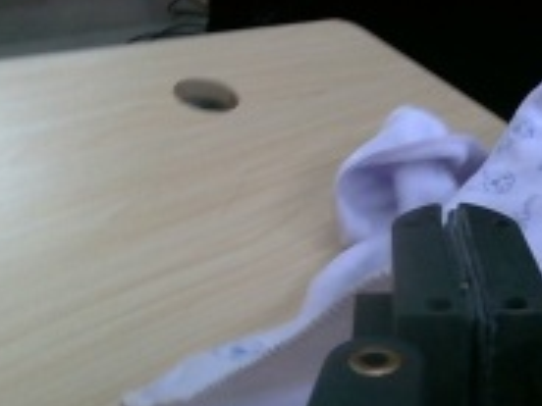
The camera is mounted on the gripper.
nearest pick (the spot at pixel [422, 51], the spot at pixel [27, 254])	The spot at pixel [27, 254].
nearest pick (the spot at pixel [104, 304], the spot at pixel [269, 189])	The spot at pixel [104, 304].
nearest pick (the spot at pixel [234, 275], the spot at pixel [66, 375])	The spot at pixel [66, 375].
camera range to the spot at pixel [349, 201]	15.6 inches.
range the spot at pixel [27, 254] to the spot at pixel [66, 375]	3.1 inches.
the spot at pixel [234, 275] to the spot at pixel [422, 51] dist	41.9 inches.
